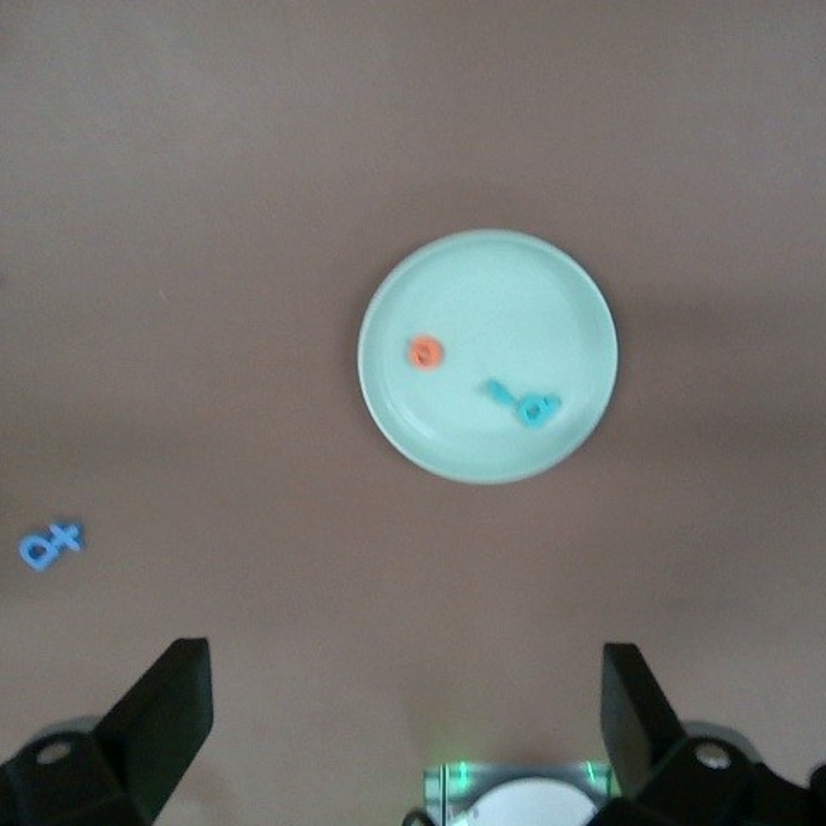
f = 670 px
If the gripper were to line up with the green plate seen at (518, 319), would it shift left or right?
right
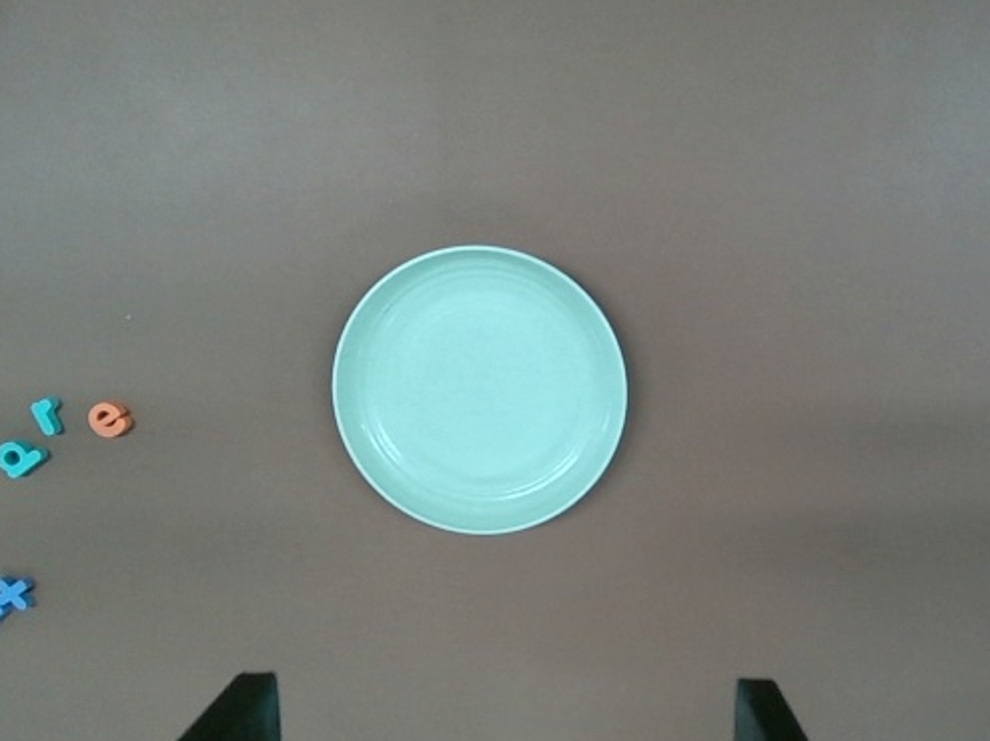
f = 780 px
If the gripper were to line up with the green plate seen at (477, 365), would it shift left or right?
left
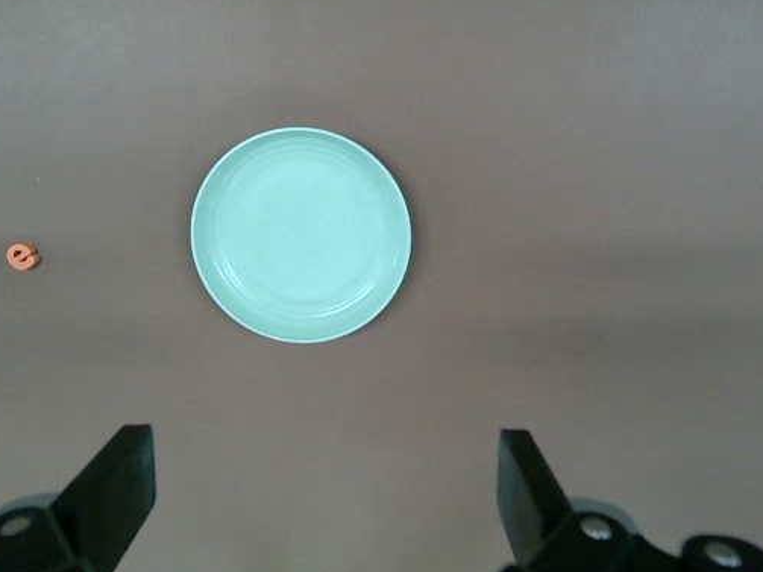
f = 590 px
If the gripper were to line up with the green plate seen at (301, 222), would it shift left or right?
left
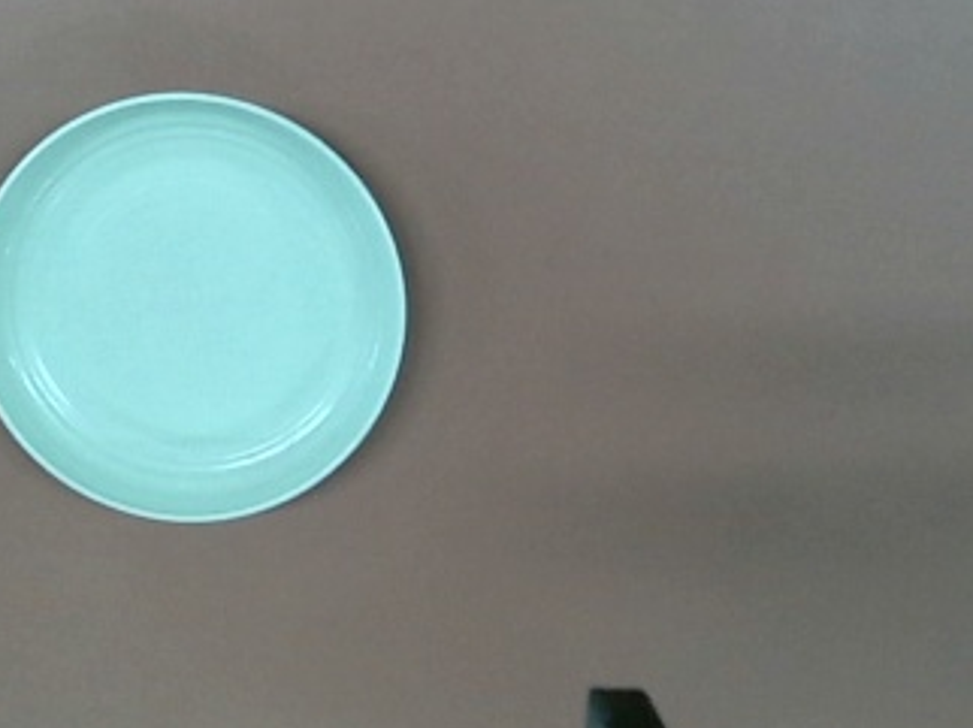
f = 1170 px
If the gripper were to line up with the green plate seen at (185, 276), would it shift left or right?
left
